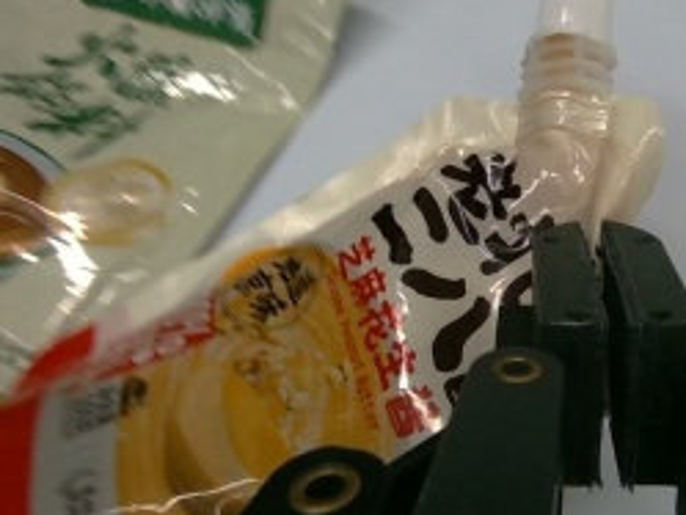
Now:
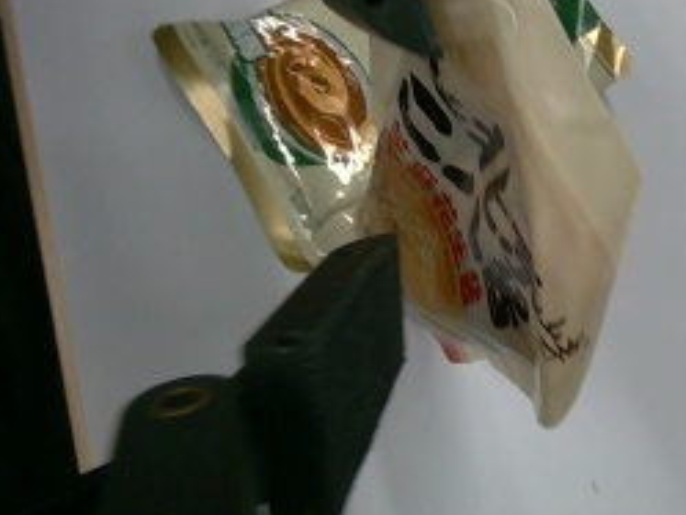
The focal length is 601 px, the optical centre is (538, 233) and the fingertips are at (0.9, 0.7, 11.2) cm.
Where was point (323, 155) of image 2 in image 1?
[2, 264]
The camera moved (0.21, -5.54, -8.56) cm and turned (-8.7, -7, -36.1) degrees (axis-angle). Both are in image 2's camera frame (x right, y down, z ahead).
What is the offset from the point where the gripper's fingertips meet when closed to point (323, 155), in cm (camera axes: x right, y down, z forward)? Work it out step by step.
Match in image 1: (2, 264)
Lens distortion: small
Corrected for the turn = (2, 264) rotated by (8.7, 7, 36.1) degrees = (204, -106)
Disparity in y = -106 - 155 = -261 px
Pixels from centre = -106 - 233 = -339 px
Depth = (focal length · move down - pixels from centre · move ahead) / disparity = (601 · (-5.54) - (-339) · (-8.56)) / (-261) = (-3329.54 - 2901.84) / (-261) = -6231.38 / (-261) = 23.9 cm
Right of the camera = (x - centre x) · depth / focal length = (323 - 538) · 23.9 / 601 = -8.5 cm
Down from the camera = (y - centre y) · depth / focal length = (155 - 233) · 23.9 / 601 = -3.1 cm
Offset = (right, down, depth) - fingertips = (-8.5, -3.1, 23.9) - (0.9, 0.7, 11.2) = (-9.4, -3.8, 12.7) cm
Between the fingers? no
